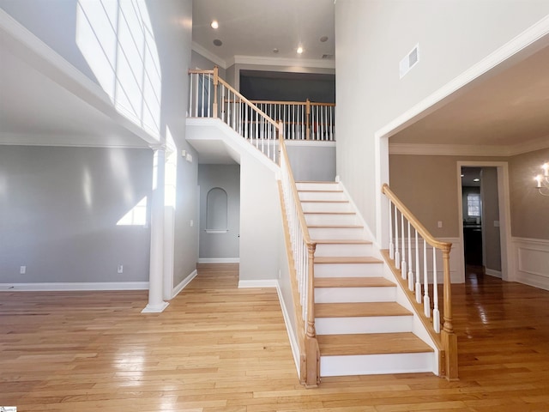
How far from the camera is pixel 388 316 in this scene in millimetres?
2156

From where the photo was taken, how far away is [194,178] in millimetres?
4805

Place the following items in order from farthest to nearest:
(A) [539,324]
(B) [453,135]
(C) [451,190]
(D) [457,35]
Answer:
(C) [451,190]
(B) [453,135]
(A) [539,324]
(D) [457,35]

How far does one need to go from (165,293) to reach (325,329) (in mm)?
2581

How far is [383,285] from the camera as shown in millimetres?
2422

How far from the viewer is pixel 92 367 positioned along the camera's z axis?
201cm

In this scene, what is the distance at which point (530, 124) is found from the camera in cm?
320

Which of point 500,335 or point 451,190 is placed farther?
point 451,190

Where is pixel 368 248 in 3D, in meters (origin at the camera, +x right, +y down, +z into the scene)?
(1.23, 0.55, 2.98)

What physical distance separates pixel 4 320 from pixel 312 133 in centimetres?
601

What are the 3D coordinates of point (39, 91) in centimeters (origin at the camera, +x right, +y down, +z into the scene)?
(-249, -121, 242)

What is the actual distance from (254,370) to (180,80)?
14.4 feet

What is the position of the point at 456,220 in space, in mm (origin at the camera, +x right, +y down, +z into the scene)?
(3498, 272, 4391)

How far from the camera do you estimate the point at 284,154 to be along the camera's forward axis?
3.30 meters

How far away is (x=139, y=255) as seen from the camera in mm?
4215

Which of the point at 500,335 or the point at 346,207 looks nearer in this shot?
the point at 500,335

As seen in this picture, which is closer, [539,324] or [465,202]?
[539,324]

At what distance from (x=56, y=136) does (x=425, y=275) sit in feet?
19.2

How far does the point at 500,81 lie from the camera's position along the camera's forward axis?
2.10 metres

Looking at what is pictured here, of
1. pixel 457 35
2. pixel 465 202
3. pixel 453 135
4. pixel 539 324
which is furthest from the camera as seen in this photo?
pixel 465 202

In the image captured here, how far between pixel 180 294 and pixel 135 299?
0.67 meters

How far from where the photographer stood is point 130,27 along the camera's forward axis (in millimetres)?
2430

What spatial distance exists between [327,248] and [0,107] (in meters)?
4.48
